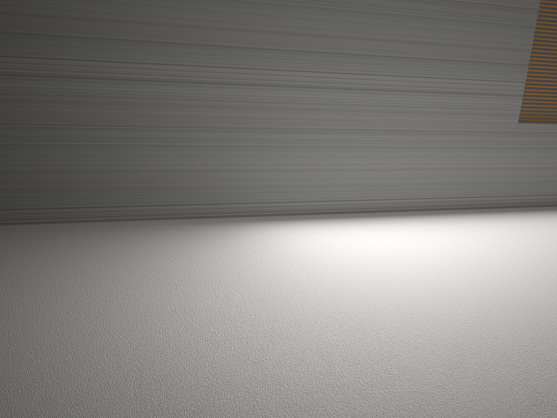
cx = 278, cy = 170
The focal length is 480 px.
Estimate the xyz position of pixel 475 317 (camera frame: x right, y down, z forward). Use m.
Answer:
(0.87, 0.65, 2.12)

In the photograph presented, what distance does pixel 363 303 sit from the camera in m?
2.18

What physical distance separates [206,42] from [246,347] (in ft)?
5.84

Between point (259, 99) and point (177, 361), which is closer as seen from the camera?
point (177, 361)

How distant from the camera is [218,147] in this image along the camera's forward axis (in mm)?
3018

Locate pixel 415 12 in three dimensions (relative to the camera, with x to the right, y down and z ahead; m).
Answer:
(0.89, -1.03, 3.13)

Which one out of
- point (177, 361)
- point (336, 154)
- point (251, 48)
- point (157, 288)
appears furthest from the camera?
point (336, 154)

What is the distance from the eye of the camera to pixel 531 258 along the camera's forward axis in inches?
110

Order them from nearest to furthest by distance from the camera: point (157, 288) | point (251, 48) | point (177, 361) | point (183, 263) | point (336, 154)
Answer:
point (177, 361), point (157, 288), point (183, 263), point (251, 48), point (336, 154)

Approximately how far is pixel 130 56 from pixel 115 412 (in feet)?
6.33

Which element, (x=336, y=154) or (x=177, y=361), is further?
(x=336, y=154)

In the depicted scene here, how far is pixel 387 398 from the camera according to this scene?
1.59m

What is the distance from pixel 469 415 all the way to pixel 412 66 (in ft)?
7.43

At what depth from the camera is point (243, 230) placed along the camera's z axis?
9.68 feet

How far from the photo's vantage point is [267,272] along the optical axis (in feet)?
7.94

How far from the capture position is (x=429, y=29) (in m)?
3.19

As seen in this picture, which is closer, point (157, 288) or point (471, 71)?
point (157, 288)

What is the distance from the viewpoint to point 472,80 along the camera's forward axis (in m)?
3.37

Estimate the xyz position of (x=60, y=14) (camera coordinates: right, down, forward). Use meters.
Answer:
(-1.18, -0.84, 2.60)

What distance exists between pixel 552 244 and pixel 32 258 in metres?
3.04

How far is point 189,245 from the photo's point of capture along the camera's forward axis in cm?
268

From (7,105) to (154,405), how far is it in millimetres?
1936

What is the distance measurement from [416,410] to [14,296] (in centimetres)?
167
